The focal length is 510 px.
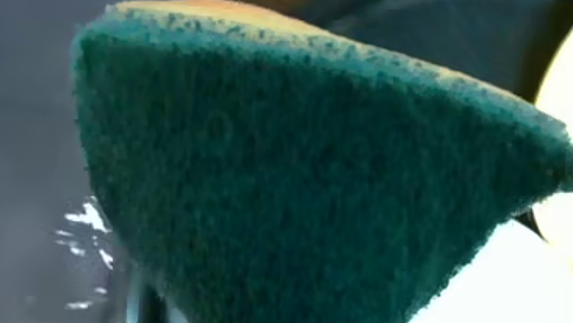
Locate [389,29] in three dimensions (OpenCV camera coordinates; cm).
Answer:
(4.9, -6.3, 24.8)

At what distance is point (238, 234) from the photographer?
6.1 cm

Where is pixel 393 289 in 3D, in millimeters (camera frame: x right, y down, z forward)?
(14, 16, 64)

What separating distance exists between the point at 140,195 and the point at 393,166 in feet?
0.103

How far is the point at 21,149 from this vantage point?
0.226m

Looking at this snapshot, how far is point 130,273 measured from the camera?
0.751 ft

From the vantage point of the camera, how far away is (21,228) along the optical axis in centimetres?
22.7

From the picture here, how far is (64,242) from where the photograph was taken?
0.756 ft

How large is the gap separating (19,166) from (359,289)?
208mm

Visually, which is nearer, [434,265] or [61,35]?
[434,265]

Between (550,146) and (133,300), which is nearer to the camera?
(550,146)

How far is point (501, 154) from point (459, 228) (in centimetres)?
1.0

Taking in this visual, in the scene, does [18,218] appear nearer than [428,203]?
No

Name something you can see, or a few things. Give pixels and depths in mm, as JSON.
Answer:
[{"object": "green sponge", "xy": [304, 218], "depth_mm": 61}]

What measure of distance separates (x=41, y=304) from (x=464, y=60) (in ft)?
0.766

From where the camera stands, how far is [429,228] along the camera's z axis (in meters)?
0.063

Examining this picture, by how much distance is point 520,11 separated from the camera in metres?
0.259

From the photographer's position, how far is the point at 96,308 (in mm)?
234
